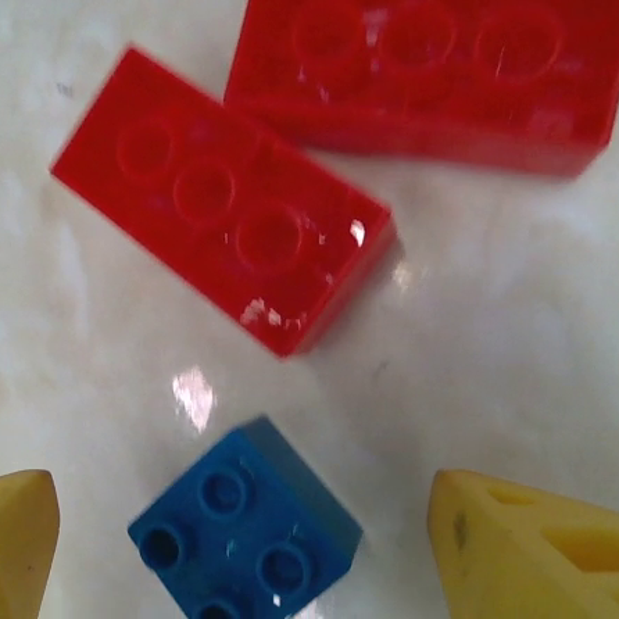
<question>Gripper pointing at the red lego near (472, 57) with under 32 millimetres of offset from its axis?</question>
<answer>No</answer>
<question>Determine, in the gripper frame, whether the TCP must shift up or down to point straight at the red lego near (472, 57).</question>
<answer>up</answer>
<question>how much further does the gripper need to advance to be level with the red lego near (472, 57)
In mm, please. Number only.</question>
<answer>29</answer>
